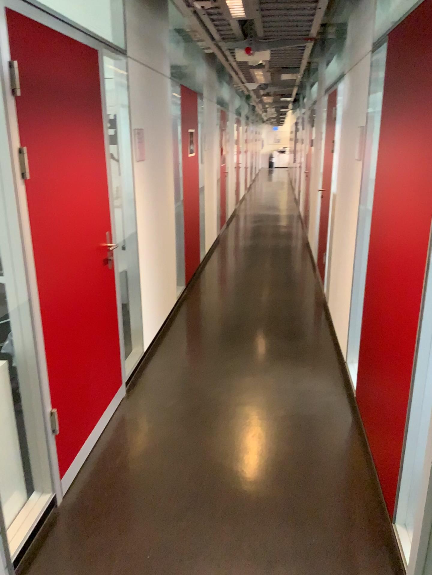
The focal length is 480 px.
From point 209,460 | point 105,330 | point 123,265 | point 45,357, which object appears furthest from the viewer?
point 123,265

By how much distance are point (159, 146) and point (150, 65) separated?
0.60 metres

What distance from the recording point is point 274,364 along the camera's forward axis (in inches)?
143

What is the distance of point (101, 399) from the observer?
9.19 ft

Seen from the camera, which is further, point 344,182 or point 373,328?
point 344,182

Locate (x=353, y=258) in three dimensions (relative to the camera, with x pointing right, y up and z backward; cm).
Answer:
(92, 15, -319)

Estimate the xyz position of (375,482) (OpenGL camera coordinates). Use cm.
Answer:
(78, -98, -233)

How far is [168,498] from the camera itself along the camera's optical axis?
7.48 feet

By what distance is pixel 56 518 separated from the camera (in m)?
2.17

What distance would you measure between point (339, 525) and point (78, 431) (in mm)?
1342

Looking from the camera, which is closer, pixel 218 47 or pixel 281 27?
pixel 281 27

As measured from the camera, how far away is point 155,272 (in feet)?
13.1

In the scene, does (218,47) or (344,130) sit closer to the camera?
(344,130)

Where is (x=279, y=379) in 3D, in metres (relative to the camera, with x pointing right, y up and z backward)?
(0.45, -0.70, -3.40)

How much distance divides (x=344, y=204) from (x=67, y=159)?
204 cm

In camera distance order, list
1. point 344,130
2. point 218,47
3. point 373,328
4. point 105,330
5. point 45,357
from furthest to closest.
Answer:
point 218,47 > point 344,130 > point 105,330 > point 373,328 > point 45,357

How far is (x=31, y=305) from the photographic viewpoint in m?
2.00

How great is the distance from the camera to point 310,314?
4660 mm

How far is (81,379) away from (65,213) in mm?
865

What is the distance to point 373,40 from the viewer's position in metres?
2.70

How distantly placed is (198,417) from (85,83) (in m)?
1.98

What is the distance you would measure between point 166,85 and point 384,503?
3.35m

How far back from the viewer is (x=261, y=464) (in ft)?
8.25
